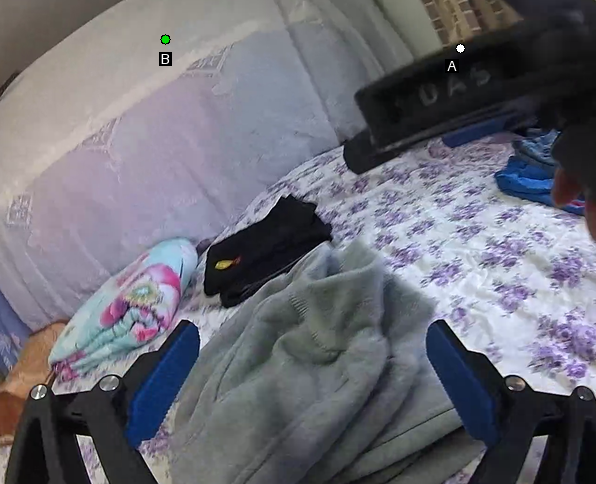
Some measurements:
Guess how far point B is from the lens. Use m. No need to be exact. Roughly 0.76 metres from the viewpoint.
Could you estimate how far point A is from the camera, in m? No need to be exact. I'd say 0.06 metres.
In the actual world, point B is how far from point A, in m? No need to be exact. Approximately 1.10 metres.
